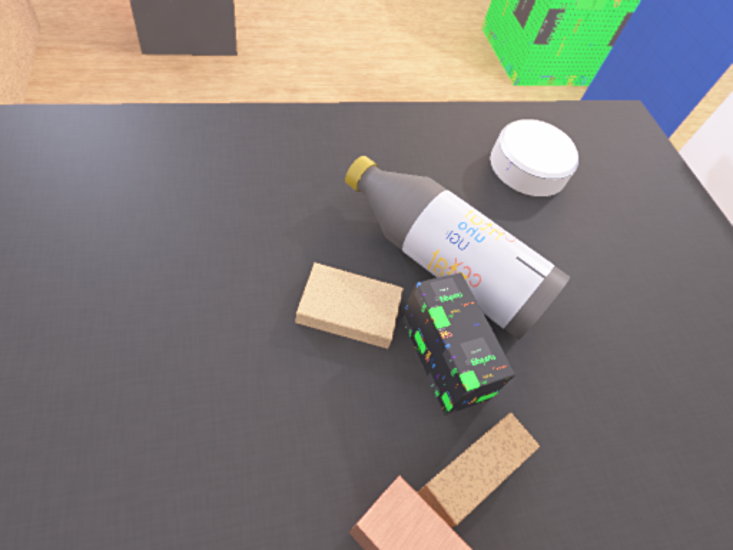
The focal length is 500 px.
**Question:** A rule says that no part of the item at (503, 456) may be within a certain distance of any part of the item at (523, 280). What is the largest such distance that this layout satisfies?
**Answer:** ~64 millimetres.

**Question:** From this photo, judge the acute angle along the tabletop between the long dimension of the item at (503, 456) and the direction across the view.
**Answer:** ~38 deg.

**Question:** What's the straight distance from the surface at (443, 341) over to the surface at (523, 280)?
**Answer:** ~83 millimetres.

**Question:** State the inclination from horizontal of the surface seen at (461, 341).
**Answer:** ~0 deg.

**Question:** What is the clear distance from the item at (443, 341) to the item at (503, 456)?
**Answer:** ~18 millimetres.

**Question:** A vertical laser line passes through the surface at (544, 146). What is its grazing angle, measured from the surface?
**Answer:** ~90 deg.

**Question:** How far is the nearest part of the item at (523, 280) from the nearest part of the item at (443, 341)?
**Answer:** ~4 millimetres.

